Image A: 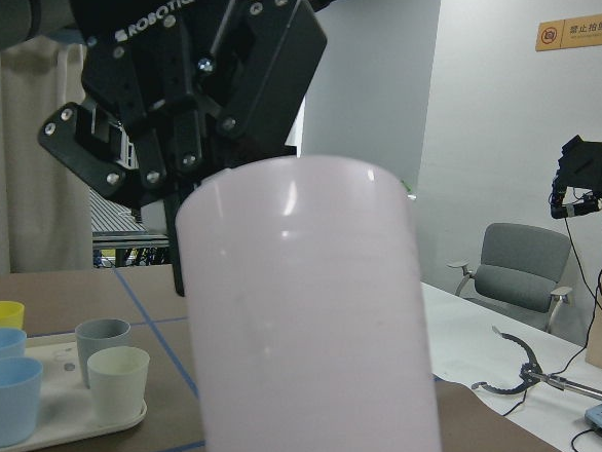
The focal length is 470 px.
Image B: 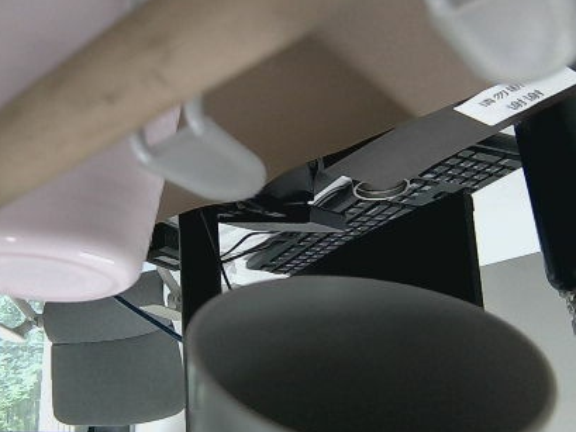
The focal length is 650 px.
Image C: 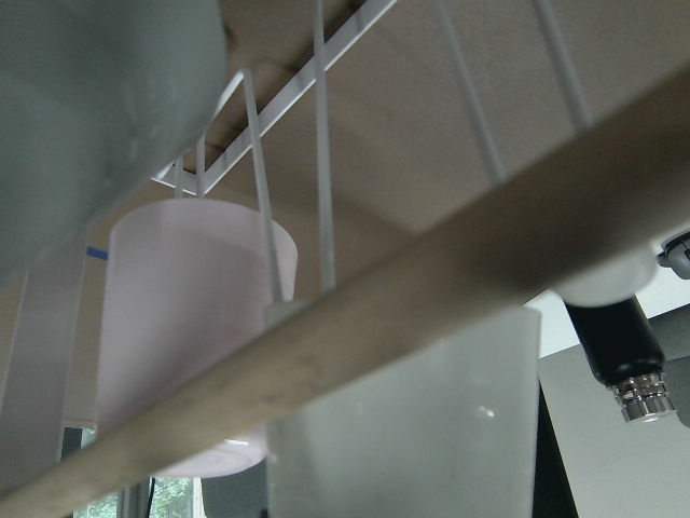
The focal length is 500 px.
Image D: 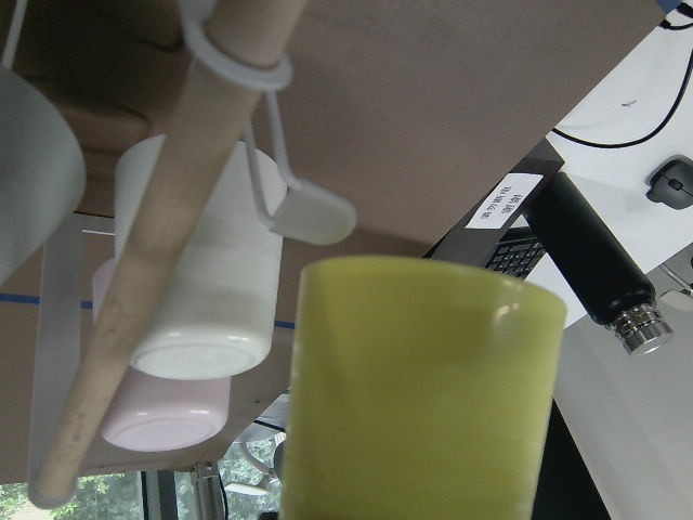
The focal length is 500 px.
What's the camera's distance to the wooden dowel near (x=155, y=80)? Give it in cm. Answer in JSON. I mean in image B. {"value_cm": 8.1}
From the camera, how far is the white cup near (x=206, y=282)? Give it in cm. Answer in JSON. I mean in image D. {"value_cm": 17.4}
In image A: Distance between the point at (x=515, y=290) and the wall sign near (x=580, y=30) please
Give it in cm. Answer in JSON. {"value_cm": 139.4}
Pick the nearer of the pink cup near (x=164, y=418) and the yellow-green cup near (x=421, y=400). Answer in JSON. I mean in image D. {"value": "yellow-green cup"}
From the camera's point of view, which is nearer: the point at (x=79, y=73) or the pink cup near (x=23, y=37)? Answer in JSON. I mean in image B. {"value": "point at (x=79, y=73)"}
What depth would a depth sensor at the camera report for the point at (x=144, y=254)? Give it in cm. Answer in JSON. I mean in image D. {"value_cm": 11.8}
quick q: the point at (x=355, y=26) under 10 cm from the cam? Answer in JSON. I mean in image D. {"value": false}
